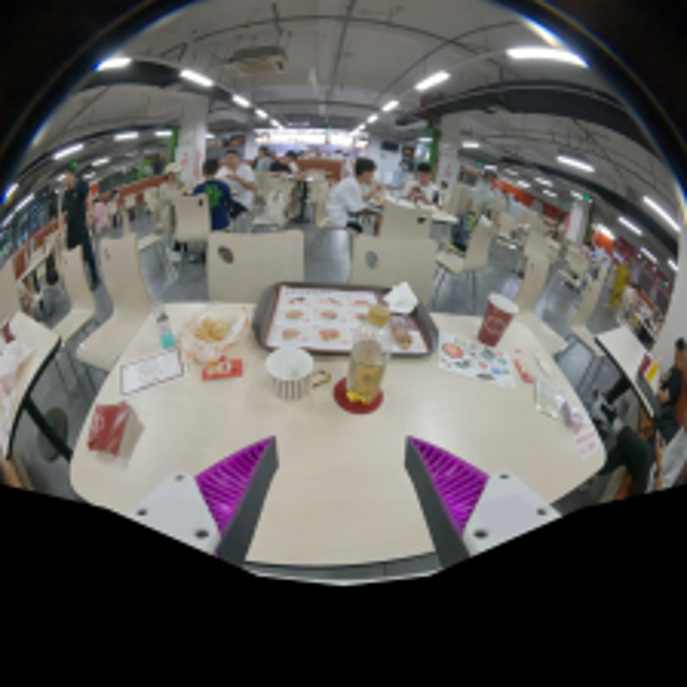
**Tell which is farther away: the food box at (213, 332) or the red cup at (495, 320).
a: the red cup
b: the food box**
a: the red cup

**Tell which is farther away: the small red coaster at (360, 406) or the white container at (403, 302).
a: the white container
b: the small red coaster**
a: the white container

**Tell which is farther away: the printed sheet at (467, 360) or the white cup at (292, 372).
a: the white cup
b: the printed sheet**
b: the printed sheet

